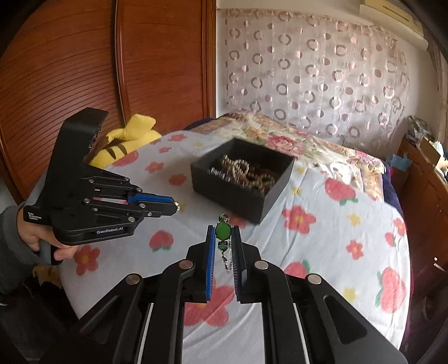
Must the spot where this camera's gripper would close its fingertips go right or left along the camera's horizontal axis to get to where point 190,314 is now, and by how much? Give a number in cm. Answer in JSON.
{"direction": "left", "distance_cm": 3.5}

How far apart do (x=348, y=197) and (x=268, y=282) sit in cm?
31.8

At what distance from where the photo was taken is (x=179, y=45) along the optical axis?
810 millimetres

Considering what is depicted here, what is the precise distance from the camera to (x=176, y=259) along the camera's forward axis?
20.0 cm

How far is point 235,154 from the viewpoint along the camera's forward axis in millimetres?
347

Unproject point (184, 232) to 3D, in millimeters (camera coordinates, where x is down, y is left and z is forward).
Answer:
(62, 53, 232)

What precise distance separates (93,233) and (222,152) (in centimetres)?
25.4

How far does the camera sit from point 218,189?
0.251m

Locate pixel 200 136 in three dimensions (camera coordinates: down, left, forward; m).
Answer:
(-0.149, 0.065, 0.479)

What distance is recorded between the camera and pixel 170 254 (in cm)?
20.4

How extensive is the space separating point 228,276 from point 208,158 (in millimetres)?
188

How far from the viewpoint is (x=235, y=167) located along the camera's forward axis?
11.80 inches

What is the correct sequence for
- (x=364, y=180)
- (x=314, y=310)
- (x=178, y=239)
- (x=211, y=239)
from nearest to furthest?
(x=314, y=310) → (x=211, y=239) → (x=178, y=239) → (x=364, y=180)

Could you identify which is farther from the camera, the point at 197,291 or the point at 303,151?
the point at 303,151

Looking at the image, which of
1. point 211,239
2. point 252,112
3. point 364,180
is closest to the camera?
point 211,239

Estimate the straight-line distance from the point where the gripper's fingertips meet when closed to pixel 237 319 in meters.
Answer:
0.103

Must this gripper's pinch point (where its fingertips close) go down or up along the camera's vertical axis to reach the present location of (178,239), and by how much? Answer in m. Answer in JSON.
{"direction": "down", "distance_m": 0.033}

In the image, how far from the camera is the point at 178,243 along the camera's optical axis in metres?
0.218

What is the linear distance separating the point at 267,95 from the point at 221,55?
0.835 metres

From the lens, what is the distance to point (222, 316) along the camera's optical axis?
0.480 ft

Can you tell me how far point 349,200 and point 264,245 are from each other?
0.211 meters

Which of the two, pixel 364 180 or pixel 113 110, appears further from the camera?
pixel 364 180

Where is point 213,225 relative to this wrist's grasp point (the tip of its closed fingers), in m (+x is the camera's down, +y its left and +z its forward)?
(0.015, 0.015, 0.114)

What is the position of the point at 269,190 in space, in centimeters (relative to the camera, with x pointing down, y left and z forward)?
(0.3, -5.7, 21.0)

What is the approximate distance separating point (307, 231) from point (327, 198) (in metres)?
0.098

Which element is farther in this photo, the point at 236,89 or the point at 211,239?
the point at 236,89

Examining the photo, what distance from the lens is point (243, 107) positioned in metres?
2.098
